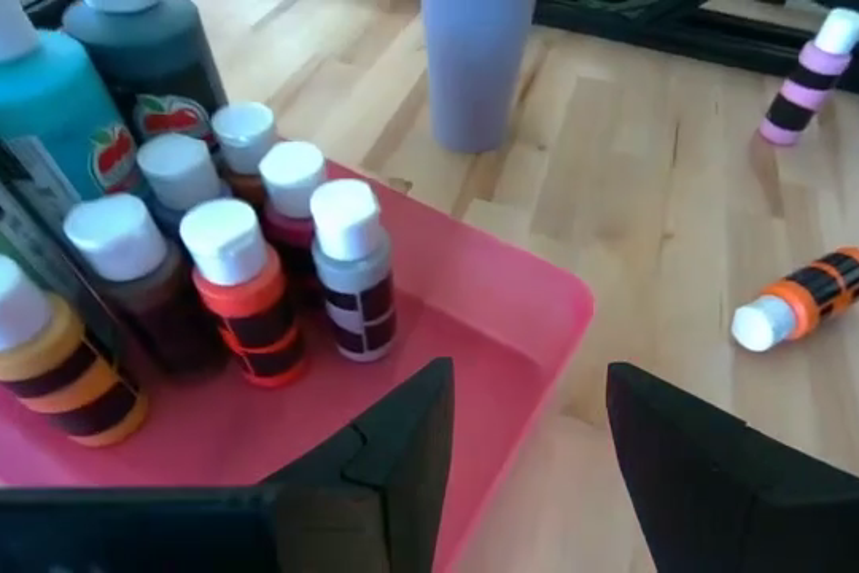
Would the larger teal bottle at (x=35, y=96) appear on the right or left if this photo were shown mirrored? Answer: Right
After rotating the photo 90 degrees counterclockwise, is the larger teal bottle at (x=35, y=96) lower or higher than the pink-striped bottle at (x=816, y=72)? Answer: Lower
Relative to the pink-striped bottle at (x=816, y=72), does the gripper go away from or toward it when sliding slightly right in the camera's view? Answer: Toward
